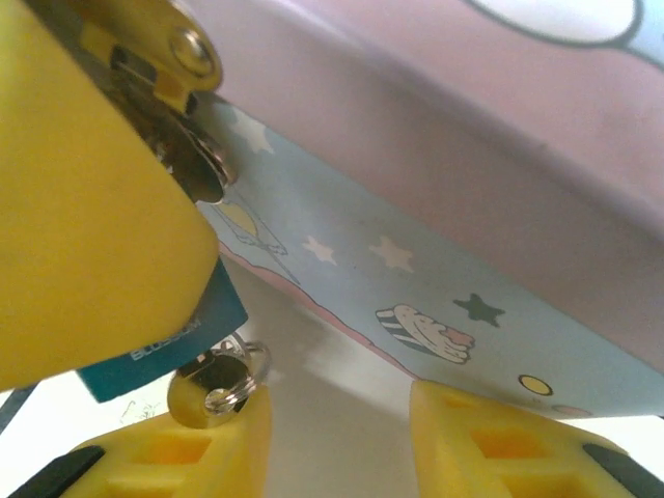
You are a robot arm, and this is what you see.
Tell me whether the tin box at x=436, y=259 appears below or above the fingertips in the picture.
above
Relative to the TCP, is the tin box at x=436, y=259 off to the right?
yes
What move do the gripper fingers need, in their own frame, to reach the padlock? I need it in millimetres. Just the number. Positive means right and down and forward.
[-25, -20, -18]
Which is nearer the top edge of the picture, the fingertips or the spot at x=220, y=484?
the fingertips
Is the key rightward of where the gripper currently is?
no
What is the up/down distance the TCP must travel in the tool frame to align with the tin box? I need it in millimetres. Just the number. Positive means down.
-48
